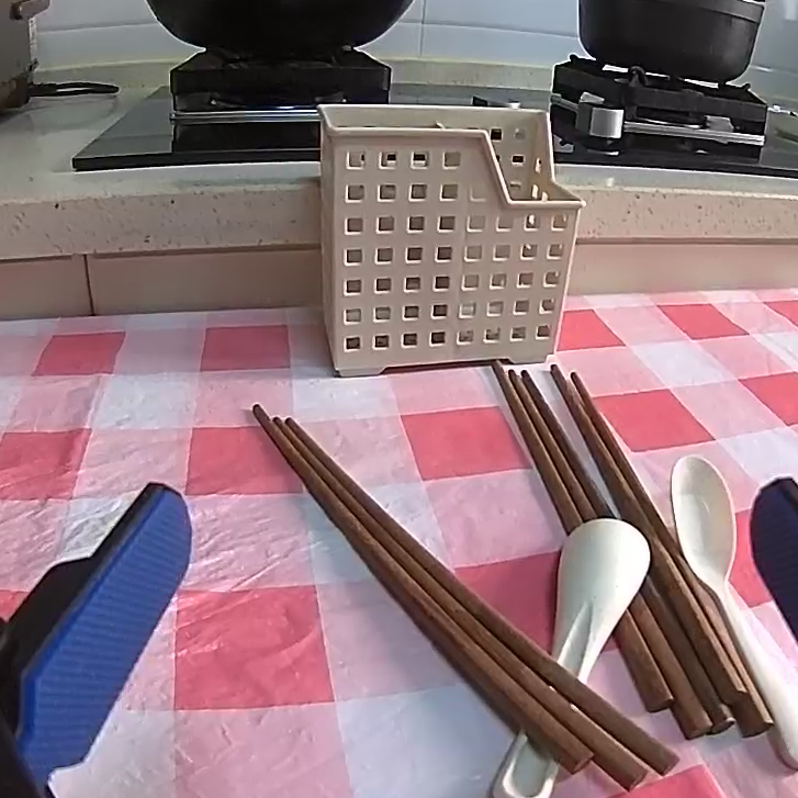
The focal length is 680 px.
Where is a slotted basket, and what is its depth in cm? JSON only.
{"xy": [447, 214], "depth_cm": 35.6}
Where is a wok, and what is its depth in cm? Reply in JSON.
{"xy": [276, 10], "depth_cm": 54.5}
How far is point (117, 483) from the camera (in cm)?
28.3
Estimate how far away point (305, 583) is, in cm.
24.8
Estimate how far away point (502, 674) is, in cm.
20.3
